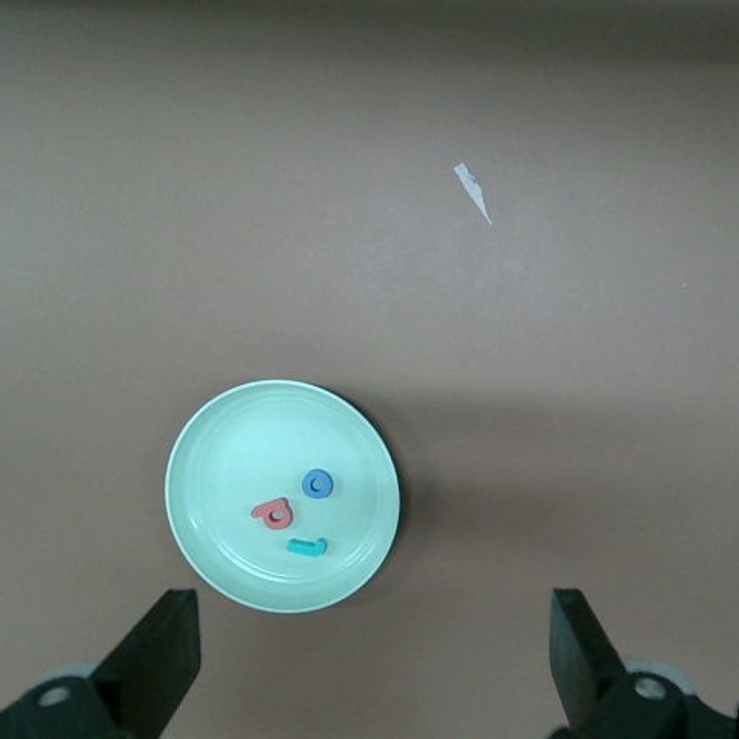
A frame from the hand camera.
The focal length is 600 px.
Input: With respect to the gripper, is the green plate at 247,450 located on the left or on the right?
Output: Left.
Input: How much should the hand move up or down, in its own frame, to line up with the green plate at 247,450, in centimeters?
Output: Down by 3.2 cm.
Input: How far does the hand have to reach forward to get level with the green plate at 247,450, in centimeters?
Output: ~34.7 cm.
